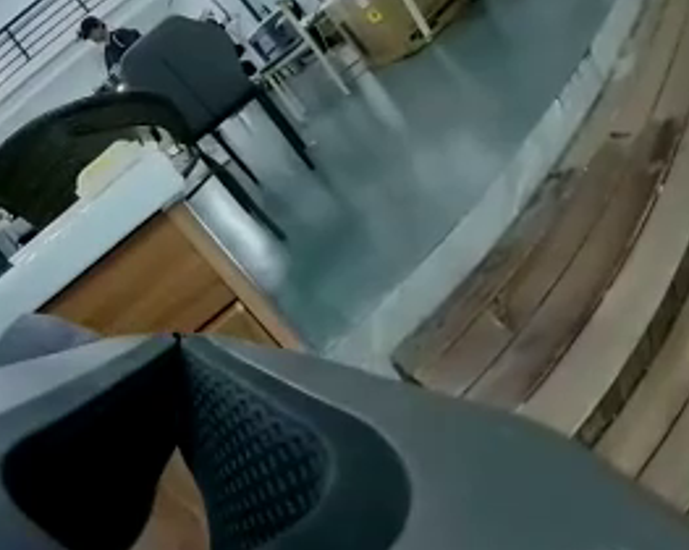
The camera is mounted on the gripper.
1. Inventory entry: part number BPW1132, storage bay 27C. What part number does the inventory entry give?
The part number is BPW1132.
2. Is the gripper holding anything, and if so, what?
The gripper doesn't appear to be holding anything clearly visible.
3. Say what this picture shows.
It shows a tilted view past a dark grey gripper of a room with a white-topped wooden desk, dark chairs, a shiny grey floor and a stack of wooden boards.
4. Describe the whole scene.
The view is tilted, with a dark grey gripper with a textured pad filling the bottom. Beyond it are a wooden piece of furniture with a white top, dark chairs and a shiny grey-green floor, with brown wooden planks along the right side. In the background, a person in dark clothes and a dark cap is near a railing, and a brown box with a yellow label stands near a white-framed piece of furniture.
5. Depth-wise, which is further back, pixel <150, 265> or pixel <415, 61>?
pixel <415, 61>
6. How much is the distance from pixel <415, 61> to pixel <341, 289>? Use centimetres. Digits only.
142.6
